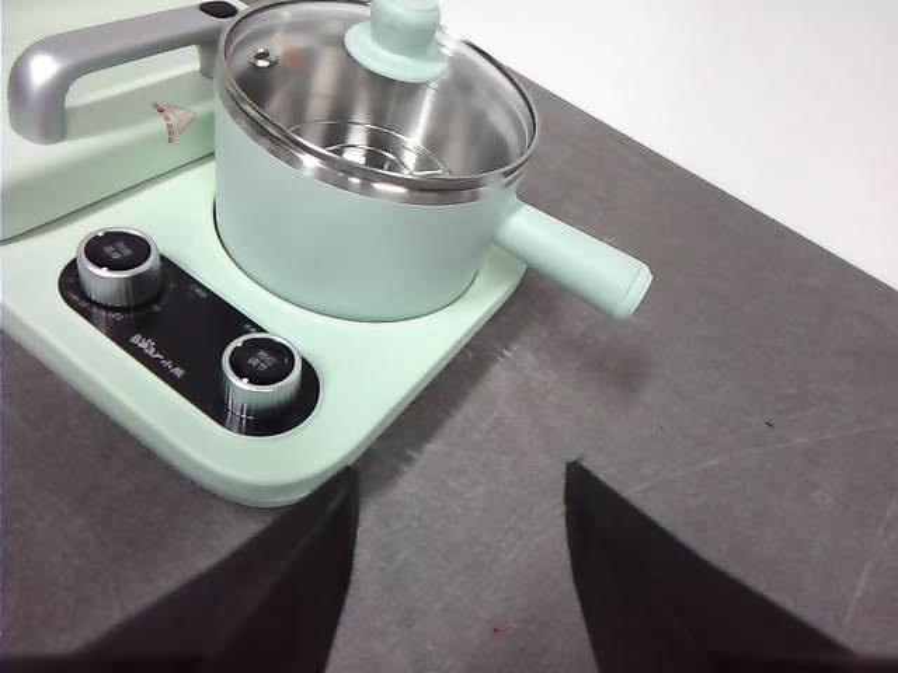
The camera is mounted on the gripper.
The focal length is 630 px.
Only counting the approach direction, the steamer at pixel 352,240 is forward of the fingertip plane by 18 cm.
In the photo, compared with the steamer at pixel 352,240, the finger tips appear lower.
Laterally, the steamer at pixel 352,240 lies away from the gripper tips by 5 cm to the left.
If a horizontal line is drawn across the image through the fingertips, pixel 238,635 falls below it.
